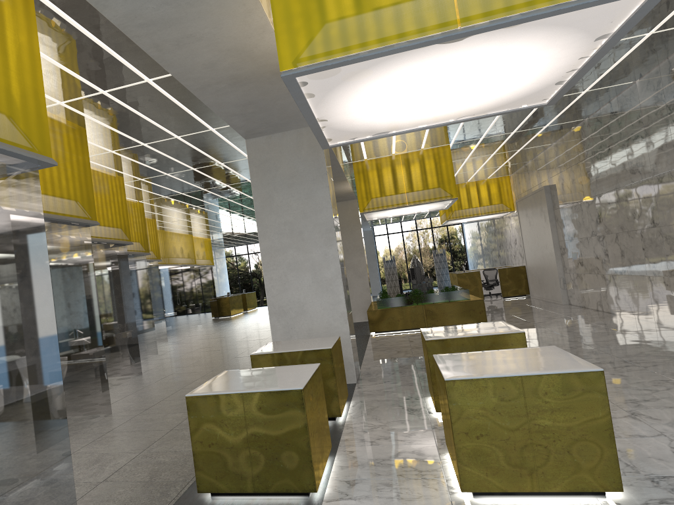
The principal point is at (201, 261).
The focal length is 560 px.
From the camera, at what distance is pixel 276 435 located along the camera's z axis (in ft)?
19.0

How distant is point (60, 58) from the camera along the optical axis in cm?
827

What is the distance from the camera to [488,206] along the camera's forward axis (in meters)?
27.5

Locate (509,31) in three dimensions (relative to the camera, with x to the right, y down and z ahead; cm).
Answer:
(268, -198, 486)

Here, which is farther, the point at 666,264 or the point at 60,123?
the point at 666,264

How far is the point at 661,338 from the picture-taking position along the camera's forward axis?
39.4ft

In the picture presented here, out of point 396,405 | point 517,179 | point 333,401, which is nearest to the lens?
point 333,401

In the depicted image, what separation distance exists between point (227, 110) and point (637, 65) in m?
9.35

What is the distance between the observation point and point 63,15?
713 cm

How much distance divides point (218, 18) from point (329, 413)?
579 cm

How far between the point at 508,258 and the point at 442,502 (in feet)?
96.1

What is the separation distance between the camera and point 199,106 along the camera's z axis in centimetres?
1120

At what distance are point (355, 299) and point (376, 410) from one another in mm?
16205

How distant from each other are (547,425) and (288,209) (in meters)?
7.40

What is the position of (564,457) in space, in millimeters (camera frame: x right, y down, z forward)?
(3206, 1740, 4959)

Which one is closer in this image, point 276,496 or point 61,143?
point 276,496

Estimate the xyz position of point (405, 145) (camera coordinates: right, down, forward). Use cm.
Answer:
(636, -357, 1736)

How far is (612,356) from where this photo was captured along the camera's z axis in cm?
1084

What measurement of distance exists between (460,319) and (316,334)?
898 cm

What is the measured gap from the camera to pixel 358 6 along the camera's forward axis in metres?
4.97

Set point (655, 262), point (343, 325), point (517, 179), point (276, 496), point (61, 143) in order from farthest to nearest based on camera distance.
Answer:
point (517, 179)
point (655, 262)
point (343, 325)
point (61, 143)
point (276, 496)

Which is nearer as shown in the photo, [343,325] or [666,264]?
[343,325]

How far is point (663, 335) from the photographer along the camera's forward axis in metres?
12.4
